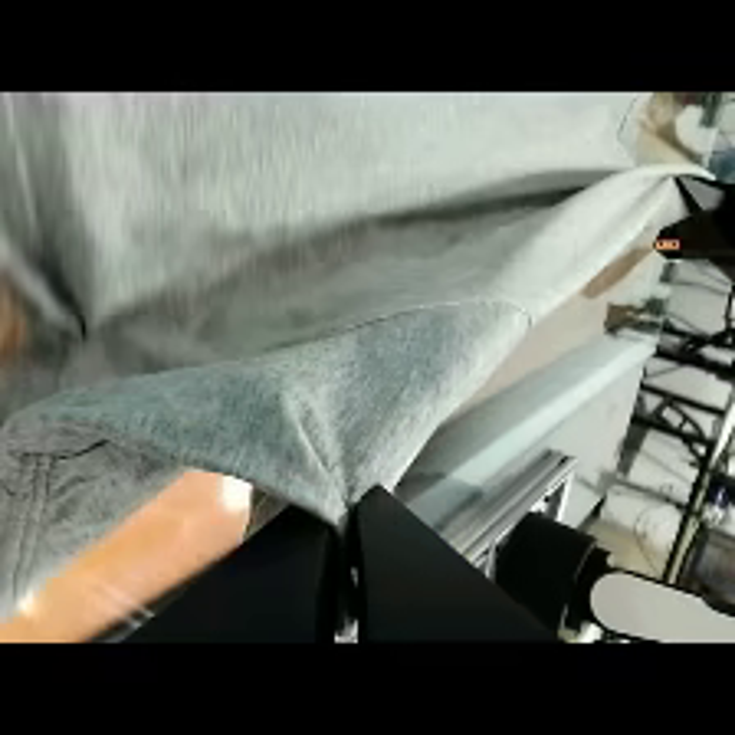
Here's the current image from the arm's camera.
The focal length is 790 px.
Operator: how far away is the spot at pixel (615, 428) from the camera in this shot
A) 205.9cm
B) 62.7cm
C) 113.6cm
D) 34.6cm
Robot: C)
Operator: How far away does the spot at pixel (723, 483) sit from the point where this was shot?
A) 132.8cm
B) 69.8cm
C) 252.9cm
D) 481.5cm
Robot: C)
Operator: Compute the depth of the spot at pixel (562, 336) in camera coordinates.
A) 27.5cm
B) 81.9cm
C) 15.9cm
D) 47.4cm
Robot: B)
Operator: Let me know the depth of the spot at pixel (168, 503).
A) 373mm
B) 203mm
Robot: A)
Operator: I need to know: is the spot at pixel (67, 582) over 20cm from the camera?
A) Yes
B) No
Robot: A)
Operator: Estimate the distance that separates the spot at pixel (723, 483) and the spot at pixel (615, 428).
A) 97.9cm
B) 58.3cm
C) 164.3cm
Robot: C)
